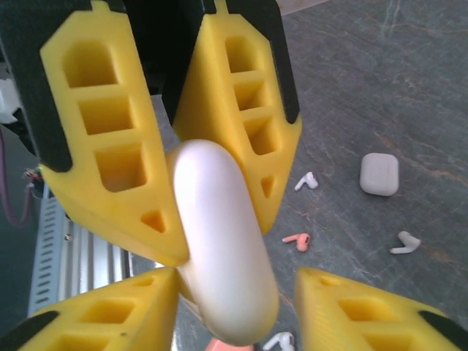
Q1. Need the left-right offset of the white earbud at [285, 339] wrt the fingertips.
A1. Right: 5.0cm

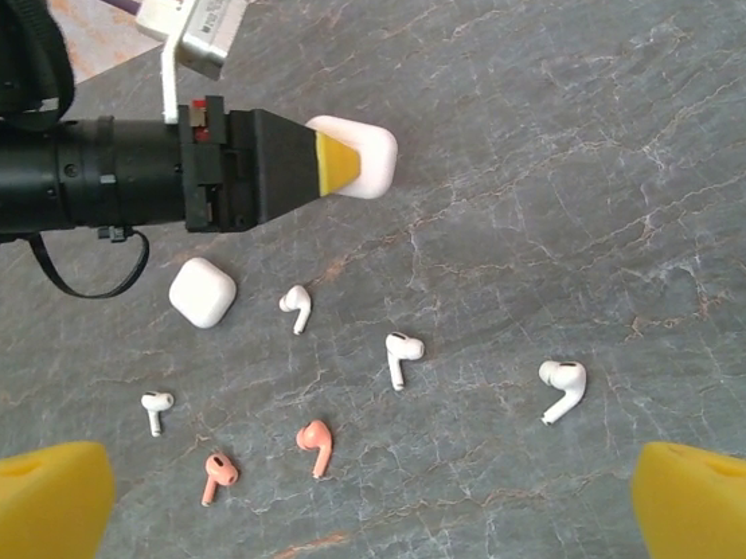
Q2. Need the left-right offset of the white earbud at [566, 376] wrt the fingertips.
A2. Right: 9.5cm

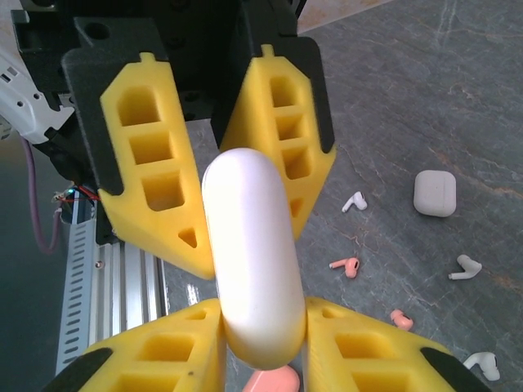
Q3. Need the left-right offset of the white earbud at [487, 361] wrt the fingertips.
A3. Right: 19.7cm

